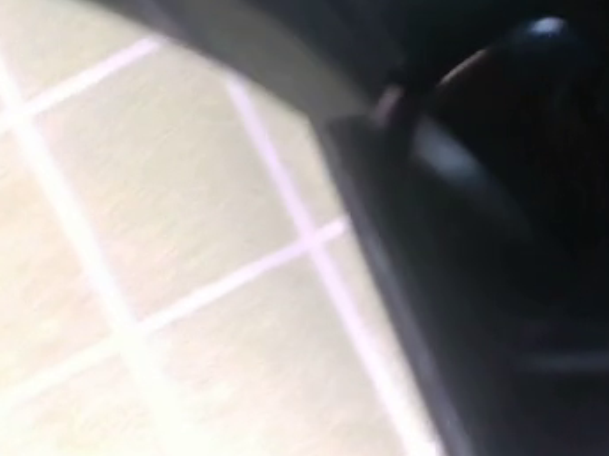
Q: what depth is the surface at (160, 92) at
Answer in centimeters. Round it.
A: About 21 cm.
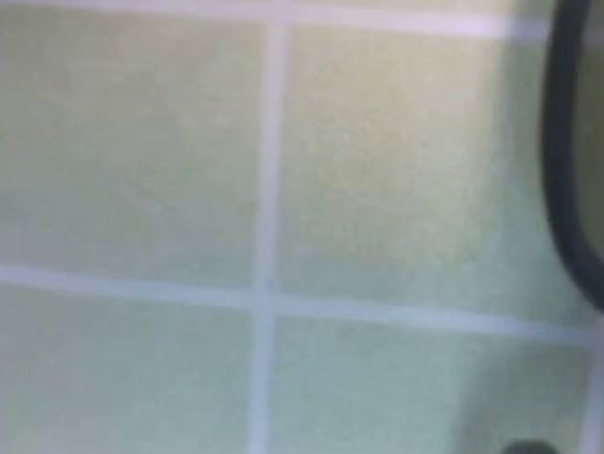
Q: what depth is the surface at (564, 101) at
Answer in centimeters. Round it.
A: About 15 cm.
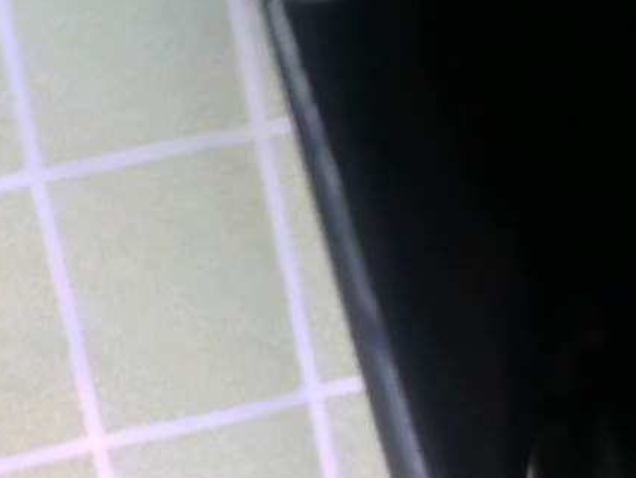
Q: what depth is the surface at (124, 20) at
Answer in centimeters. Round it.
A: About 15 cm.
